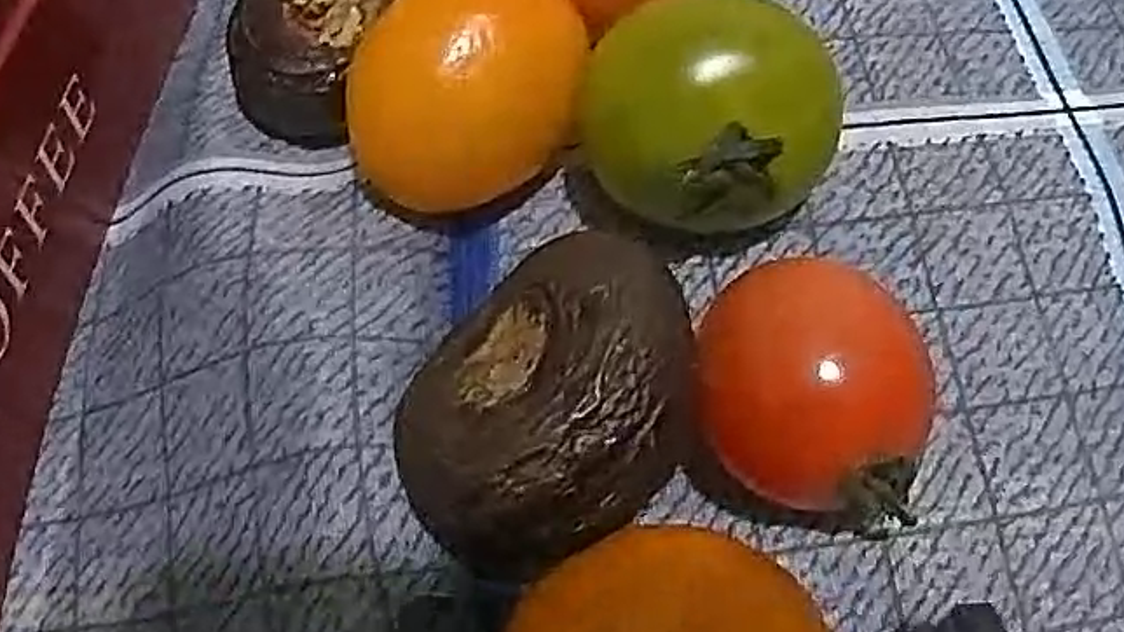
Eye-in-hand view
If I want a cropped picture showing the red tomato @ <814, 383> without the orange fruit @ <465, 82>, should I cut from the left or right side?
Left.
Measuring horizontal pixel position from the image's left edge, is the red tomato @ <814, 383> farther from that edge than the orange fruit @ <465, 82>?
Yes.
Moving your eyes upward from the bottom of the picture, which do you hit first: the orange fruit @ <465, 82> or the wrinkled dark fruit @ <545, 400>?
The wrinkled dark fruit.
